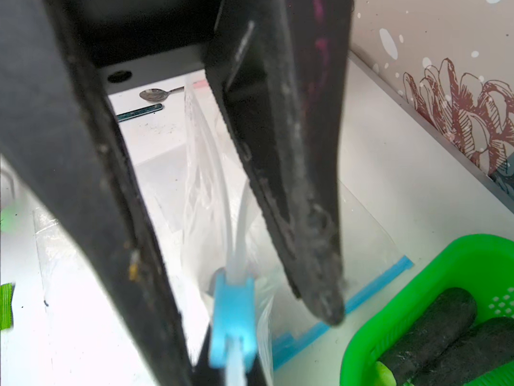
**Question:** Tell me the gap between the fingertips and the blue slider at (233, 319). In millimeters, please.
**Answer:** 21mm

